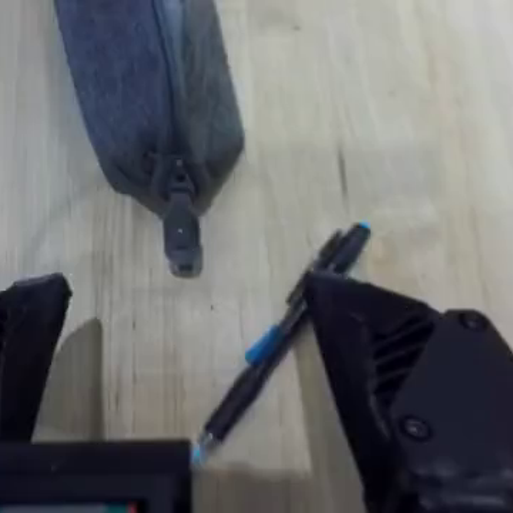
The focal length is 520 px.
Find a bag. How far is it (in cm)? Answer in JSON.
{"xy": [146, 56], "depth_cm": 22.3}
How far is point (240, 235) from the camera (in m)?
0.275
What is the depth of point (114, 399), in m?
0.252
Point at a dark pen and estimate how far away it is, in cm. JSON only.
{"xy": [342, 248], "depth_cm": 26.3}
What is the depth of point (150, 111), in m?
0.230
